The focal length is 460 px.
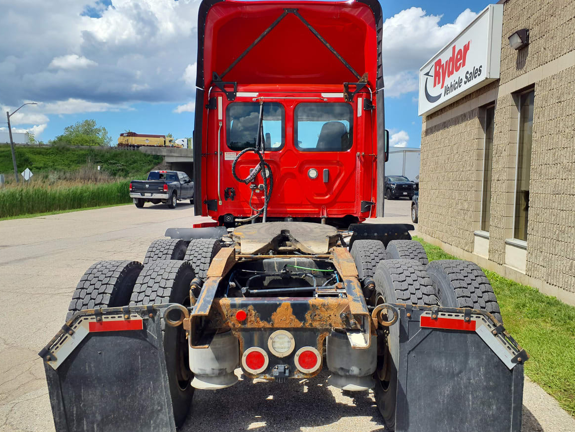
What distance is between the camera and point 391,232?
5.57 meters

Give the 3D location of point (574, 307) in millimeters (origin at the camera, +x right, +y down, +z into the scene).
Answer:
(3465, 1108, 5520)

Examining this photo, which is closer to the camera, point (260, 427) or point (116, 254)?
point (260, 427)

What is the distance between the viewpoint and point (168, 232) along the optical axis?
222 inches

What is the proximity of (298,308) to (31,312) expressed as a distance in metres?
4.54

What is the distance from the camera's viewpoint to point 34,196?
70.7 feet

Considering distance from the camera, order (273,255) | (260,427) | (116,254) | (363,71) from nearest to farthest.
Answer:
(260,427), (273,255), (363,71), (116,254)

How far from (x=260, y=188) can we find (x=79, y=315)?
3.26 meters

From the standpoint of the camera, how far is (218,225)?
236 inches

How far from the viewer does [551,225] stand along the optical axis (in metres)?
6.11

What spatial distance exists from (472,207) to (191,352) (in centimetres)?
746

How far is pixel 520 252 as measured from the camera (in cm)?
709

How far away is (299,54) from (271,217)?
6.95ft

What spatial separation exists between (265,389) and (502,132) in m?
6.14

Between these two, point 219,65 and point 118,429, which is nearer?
point 118,429

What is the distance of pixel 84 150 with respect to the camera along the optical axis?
6034 centimetres

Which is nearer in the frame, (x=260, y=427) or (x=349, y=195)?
(x=260, y=427)

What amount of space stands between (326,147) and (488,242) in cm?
421

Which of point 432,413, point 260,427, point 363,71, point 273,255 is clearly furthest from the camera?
point 363,71

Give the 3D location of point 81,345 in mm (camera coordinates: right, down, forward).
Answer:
(-1174, 737, 2605)

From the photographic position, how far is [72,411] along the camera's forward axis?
261cm

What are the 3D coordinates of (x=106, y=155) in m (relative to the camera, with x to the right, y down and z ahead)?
(-23.31, -7.76, 58.96)

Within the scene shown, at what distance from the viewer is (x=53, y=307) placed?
19.6 ft
